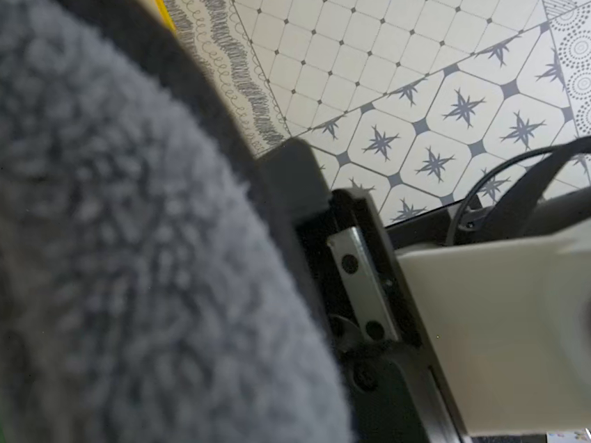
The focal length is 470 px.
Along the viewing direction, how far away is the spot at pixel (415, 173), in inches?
Maybe 29.2 in.
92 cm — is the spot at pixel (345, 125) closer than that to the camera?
Yep.
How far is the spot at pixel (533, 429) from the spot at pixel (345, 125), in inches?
Approximately 24.3 in.
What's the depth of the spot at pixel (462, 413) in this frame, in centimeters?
Approximately 14.1 cm.
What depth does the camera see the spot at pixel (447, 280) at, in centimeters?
About 13.4 cm from the camera.
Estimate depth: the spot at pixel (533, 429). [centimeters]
It's 12.8 cm away.
